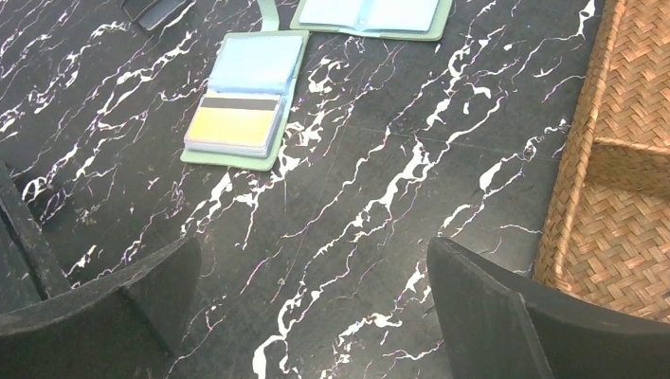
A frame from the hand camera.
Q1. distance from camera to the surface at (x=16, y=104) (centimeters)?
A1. 52.9 cm

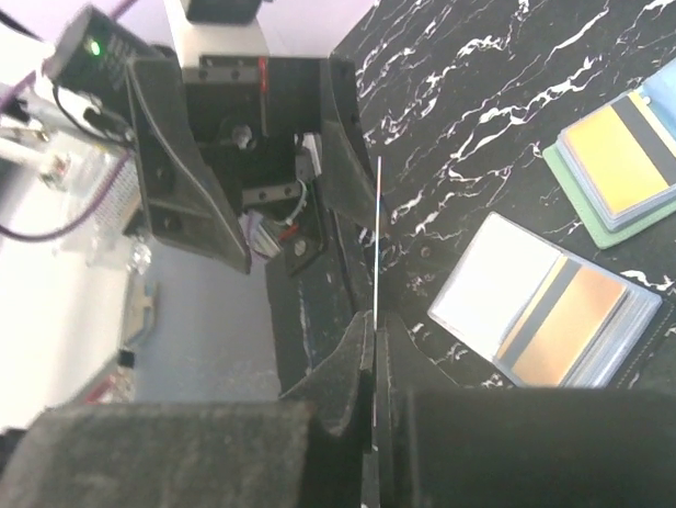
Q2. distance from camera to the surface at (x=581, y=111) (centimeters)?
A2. 36.7 cm

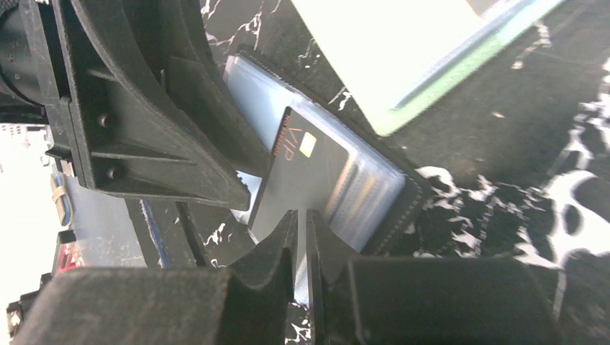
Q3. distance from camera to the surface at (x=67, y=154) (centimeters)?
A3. 15.4 cm

